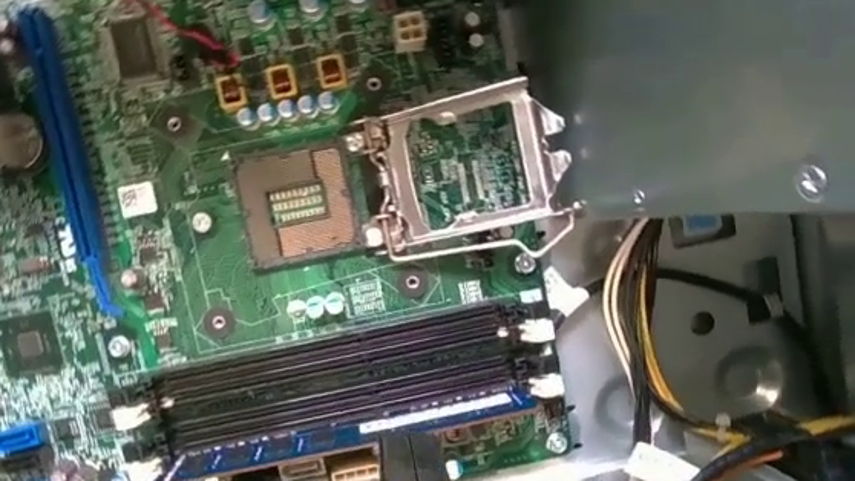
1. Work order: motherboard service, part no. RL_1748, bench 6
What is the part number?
RL_1748
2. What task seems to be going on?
Assembling or repairing a computer
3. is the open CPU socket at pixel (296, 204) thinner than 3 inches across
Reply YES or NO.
YES
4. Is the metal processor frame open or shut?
The metal processor frame is open.
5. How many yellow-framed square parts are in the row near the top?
There are three yellow-framed square parts.
